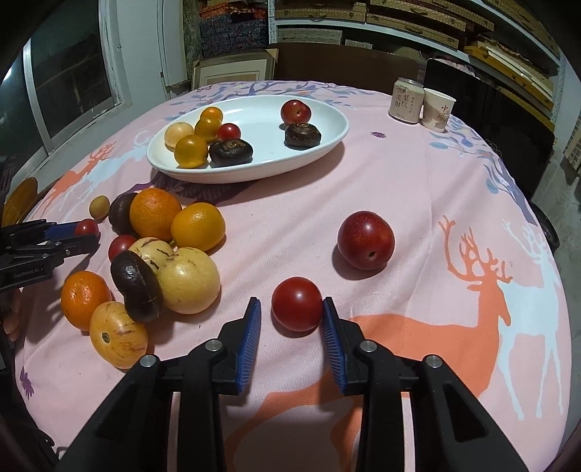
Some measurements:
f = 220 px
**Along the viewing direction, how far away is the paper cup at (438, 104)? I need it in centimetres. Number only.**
29.8

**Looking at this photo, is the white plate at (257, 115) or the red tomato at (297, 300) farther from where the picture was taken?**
white plate

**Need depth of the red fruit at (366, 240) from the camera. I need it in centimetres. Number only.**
13.1

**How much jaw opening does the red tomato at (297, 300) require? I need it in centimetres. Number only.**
2.6

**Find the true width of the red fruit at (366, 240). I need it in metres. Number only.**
0.038

